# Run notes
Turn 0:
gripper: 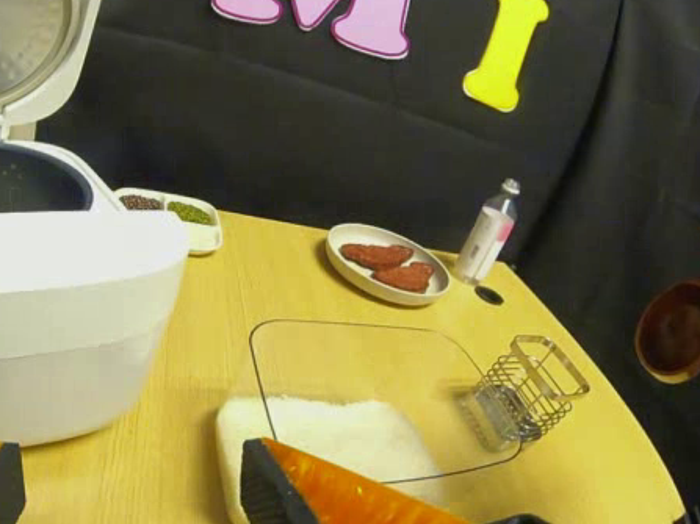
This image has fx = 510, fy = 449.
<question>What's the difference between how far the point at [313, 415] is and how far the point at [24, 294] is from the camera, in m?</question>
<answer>0.235 m</answer>
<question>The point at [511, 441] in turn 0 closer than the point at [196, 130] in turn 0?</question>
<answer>Yes</answer>
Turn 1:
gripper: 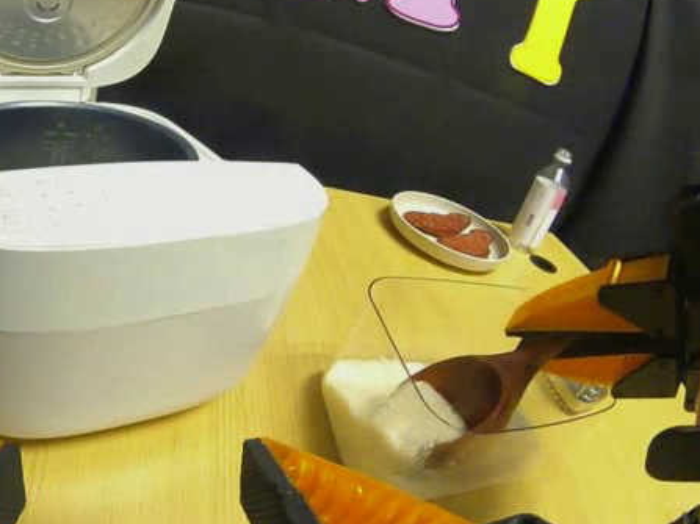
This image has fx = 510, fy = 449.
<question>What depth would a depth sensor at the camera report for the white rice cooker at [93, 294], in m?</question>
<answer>0.190 m</answer>
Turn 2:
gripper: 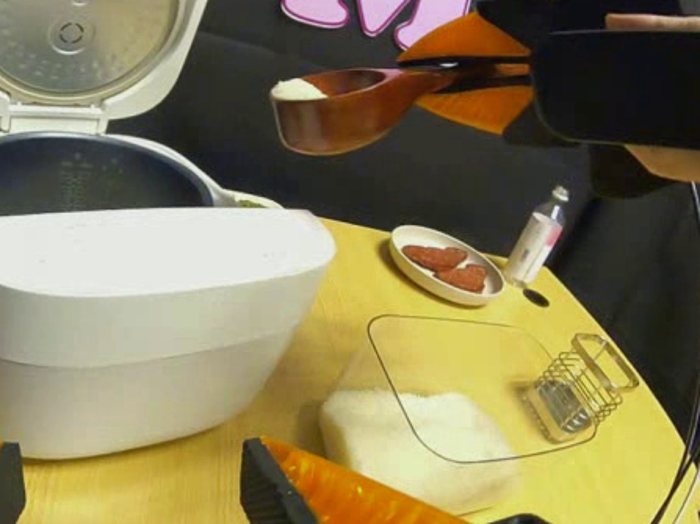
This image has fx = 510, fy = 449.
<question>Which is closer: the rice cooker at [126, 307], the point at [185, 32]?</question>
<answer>The rice cooker at [126, 307]</answer>
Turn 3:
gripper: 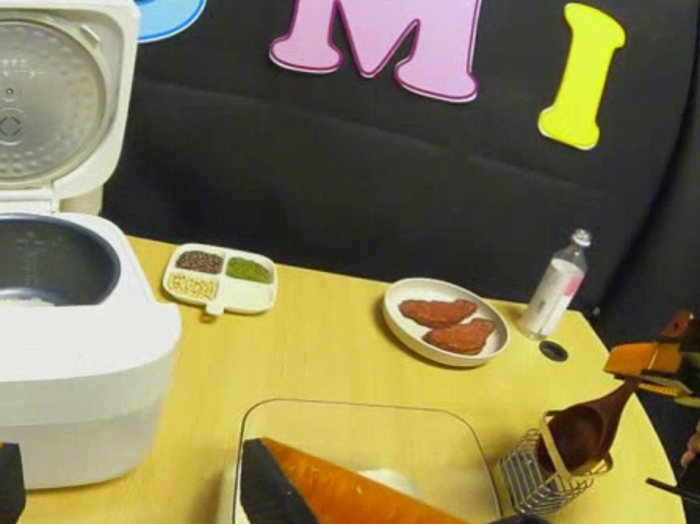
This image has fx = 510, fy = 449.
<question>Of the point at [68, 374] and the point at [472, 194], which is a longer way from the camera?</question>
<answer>The point at [472, 194]</answer>
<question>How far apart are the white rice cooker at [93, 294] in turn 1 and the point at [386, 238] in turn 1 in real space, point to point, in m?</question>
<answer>0.564 m</answer>
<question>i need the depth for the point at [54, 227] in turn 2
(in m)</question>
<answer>0.201 m</answer>
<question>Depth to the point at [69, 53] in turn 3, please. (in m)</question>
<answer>0.357 m</answer>
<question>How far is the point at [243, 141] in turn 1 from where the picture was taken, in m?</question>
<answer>0.786 m</answer>
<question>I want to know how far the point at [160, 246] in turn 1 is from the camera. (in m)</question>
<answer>0.197 m</answer>
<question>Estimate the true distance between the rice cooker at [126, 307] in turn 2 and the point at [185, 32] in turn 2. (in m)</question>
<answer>0.334 m</answer>
